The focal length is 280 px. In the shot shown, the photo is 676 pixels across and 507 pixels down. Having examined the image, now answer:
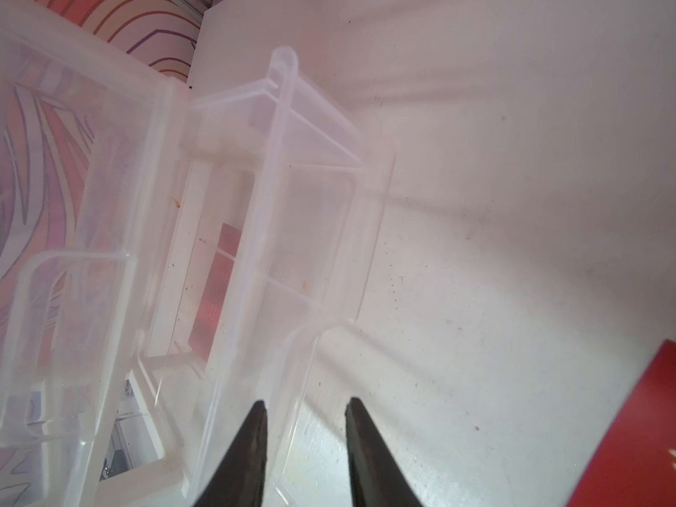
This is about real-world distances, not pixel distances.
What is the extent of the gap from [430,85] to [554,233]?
11.7 cm

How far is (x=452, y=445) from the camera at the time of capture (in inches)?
6.43

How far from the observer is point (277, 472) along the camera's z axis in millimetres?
236

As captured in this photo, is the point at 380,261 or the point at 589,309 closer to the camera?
the point at 589,309

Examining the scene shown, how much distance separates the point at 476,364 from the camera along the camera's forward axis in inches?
6.37

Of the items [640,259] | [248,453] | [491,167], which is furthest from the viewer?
[491,167]

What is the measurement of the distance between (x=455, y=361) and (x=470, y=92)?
150 millimetres

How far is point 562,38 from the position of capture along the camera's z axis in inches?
6.27

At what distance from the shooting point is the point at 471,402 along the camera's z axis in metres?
0.161

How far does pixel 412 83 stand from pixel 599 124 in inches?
4.27

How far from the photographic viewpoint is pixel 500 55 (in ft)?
0.577

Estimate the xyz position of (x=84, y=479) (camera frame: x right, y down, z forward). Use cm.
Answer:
(-13.4, 11.1, 13.6)

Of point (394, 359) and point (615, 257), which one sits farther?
point (394, 359)

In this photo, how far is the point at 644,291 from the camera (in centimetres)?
13.1

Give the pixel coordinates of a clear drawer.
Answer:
(268, 219)

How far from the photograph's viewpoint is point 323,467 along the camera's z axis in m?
0.210

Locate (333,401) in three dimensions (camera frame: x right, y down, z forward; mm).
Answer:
(-5, 103, 213)

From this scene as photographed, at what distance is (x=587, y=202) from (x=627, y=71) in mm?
57
